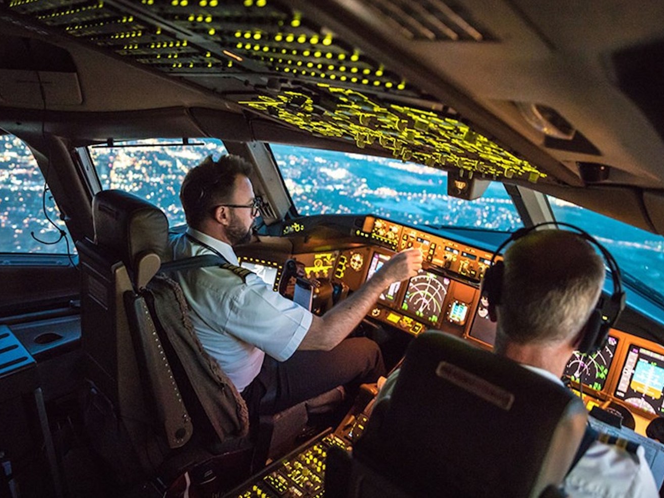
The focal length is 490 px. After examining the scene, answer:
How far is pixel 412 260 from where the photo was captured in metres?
2.00

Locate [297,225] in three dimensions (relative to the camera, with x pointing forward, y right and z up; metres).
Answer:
(3.33, -0.23, 0.16)

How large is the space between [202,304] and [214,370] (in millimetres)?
245

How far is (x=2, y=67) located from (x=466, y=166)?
2.75m

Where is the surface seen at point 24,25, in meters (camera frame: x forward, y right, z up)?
(1.53, -0.94, 0.68)

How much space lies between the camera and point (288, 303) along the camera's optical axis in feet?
6.01

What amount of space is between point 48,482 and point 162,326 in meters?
1.14

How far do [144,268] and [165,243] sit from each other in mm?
143

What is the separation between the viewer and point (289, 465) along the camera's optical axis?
6.88 ft

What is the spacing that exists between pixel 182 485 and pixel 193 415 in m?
0.25

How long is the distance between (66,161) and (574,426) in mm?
4074

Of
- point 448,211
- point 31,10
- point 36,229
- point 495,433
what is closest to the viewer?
point 495,433

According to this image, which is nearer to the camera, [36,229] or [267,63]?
[267,63]

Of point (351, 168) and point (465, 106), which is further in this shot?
point (351, 168)

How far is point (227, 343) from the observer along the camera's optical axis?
1.90 meters

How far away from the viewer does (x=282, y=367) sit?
223 centimetres

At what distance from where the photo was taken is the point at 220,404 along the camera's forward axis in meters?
1.83

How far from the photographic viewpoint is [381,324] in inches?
116

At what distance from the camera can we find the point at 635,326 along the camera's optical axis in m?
1.94

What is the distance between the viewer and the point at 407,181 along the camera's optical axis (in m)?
2.80

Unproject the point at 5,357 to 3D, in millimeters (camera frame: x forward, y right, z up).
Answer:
(2389, -1552, -518)

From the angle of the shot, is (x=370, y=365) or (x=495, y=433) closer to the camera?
(x=495, y=433)

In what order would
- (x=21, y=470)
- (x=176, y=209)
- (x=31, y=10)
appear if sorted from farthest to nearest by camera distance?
(x=176, y=209) → (x=21, y=470) → (x=31, y=10)
